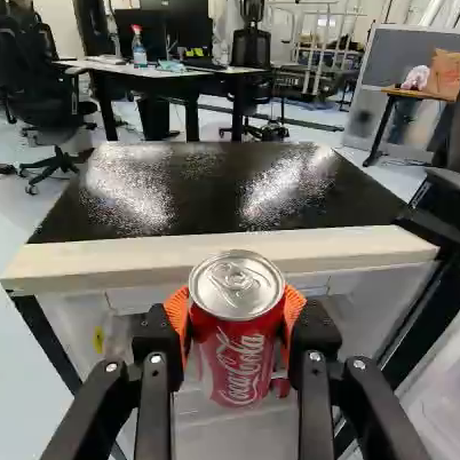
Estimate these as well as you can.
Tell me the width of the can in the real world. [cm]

5.0

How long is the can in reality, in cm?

11.2

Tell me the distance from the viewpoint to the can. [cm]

16.2

